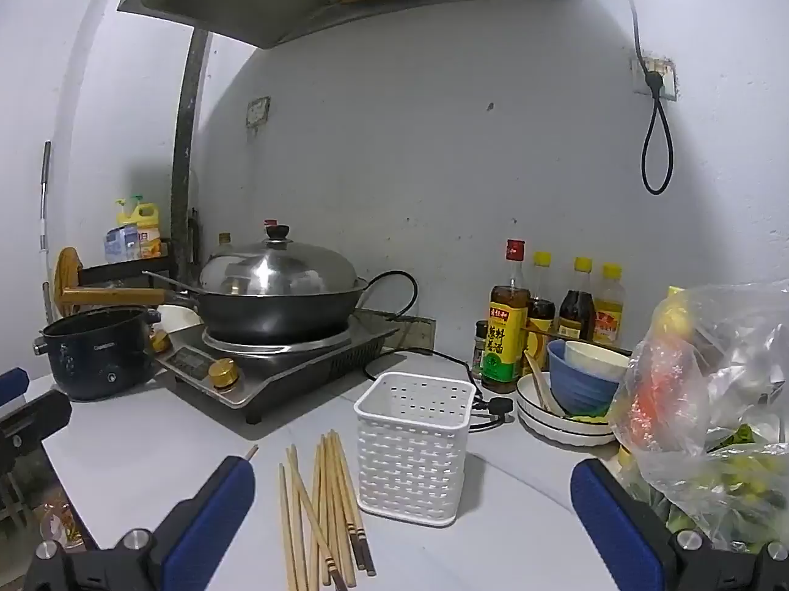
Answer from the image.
width (the white basket):
0.093 metres
closer: the stove at column 274, row 373 or the white basket:
the white basket
the plain chopstick at column 283, row 503 depth from viewpoint:
0.346 metres
